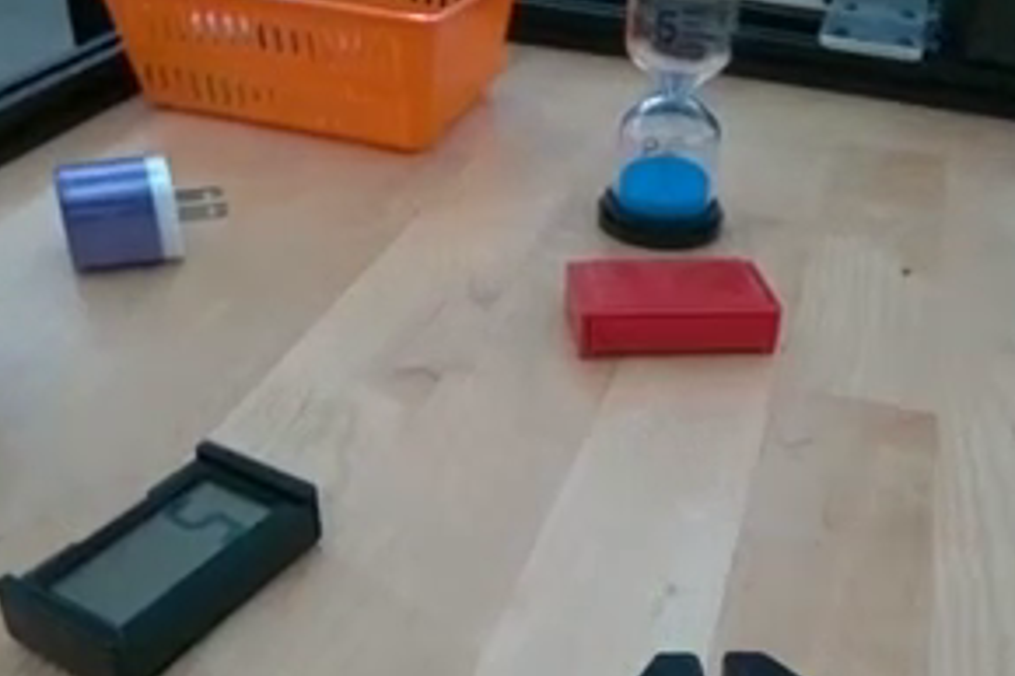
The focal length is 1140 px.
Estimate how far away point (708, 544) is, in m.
0.278
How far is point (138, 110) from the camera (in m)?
0.471
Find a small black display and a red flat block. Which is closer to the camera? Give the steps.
Small black display: at (159, 572), depth ≈ 23.9 cm
Red flat block: at (673, 306), depth ≈ 34.0 cm
Compare the depths: 23.9 < 34.0
Closer: small black display
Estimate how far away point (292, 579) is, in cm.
25.7
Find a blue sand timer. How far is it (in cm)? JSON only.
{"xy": [666, 92], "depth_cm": 38.9}
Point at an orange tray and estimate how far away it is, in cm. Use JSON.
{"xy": [302, 26], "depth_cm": 42.7}
